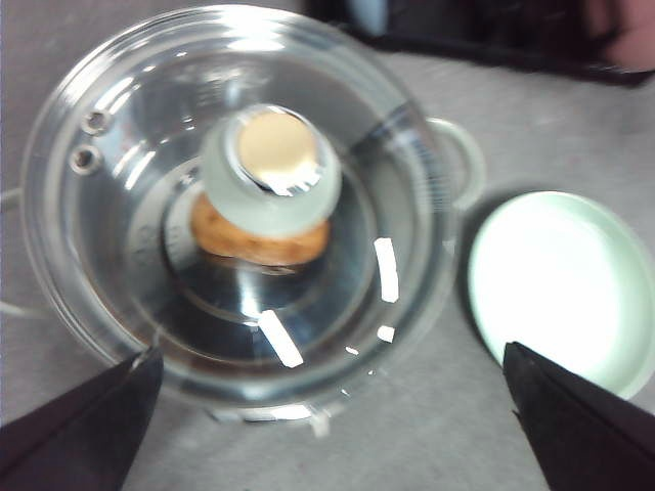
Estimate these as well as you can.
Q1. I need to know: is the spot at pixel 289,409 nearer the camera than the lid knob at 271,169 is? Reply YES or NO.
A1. NO.

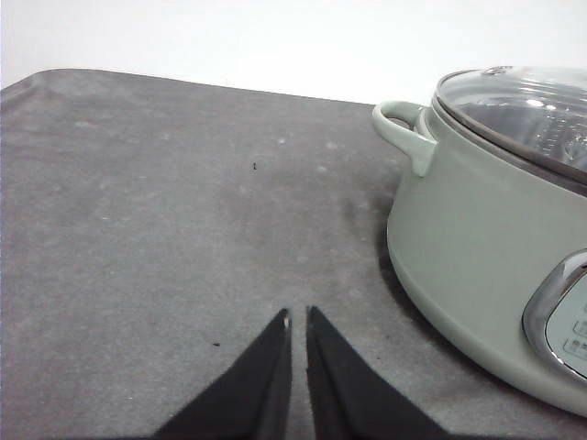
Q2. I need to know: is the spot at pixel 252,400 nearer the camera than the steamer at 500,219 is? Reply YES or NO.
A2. YES.

